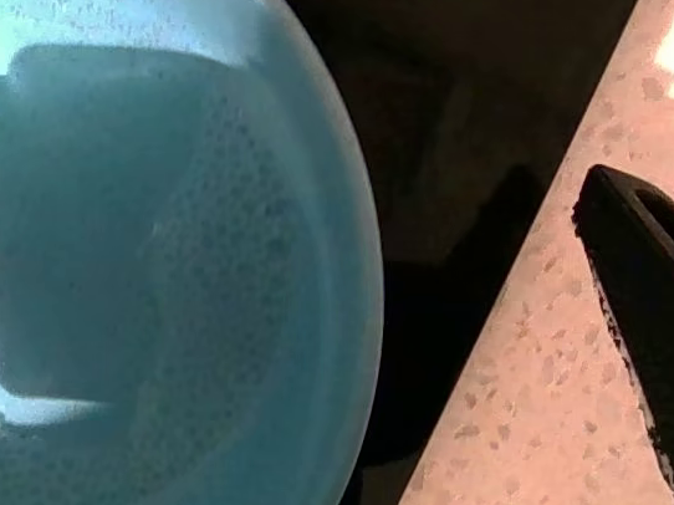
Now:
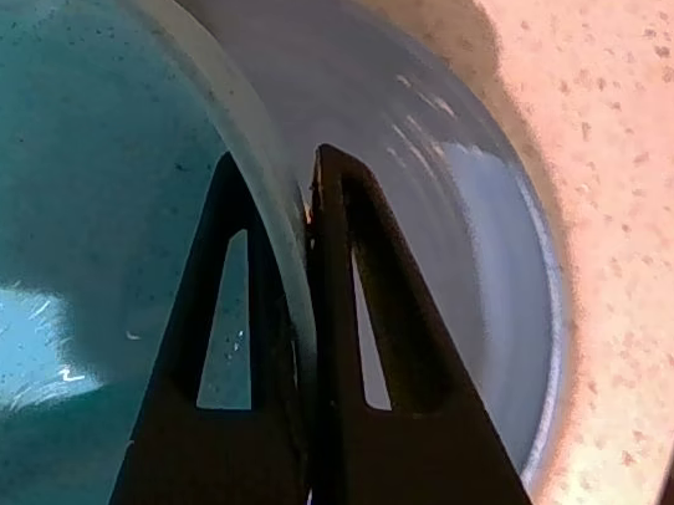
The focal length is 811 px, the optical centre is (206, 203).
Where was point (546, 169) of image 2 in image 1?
out of view
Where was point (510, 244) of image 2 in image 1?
out of view
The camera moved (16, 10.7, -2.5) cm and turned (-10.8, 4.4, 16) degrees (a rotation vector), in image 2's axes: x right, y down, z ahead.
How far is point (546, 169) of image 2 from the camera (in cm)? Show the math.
Match in image 1: out of view, so can't triangulate
Estimated depth ~ 22.5 cm
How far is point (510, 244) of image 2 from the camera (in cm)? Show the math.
Match in image 1: out of view, so can't triangulate
Estimated depth ~ 21.5 cm
